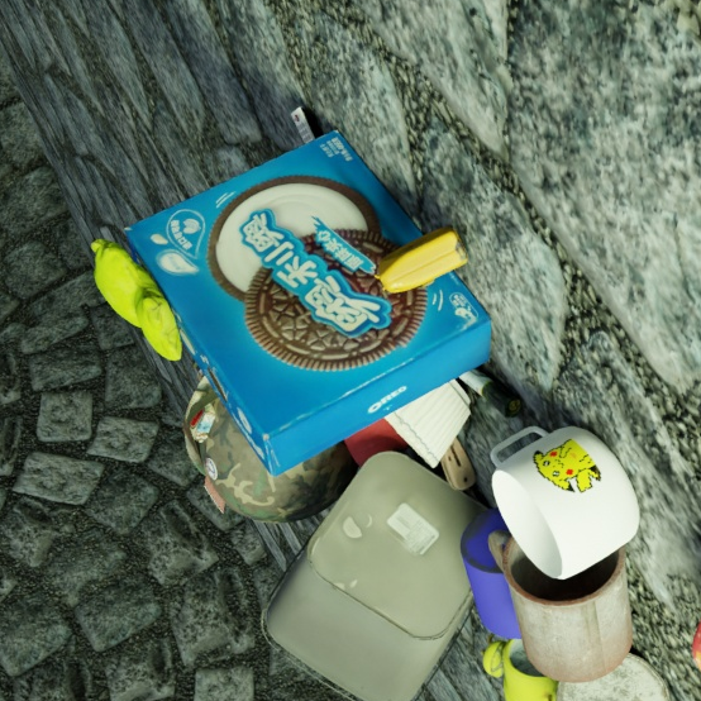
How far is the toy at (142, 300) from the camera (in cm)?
87.3
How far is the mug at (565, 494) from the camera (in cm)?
81.6
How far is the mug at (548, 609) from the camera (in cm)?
88.5
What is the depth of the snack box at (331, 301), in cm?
90.1
